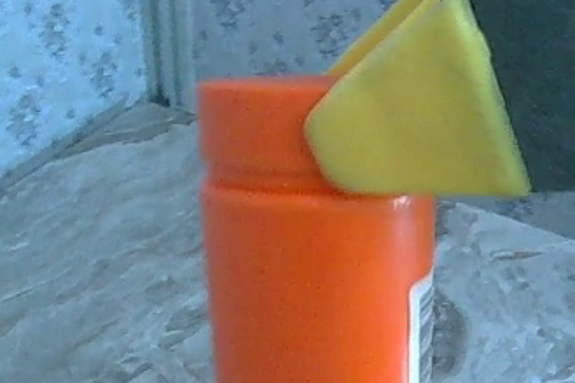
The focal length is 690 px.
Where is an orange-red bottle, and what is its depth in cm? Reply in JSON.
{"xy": [317, 268], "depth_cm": 13.7}
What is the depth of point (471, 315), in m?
0.555
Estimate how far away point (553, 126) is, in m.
0.114
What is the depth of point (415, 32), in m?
0.110
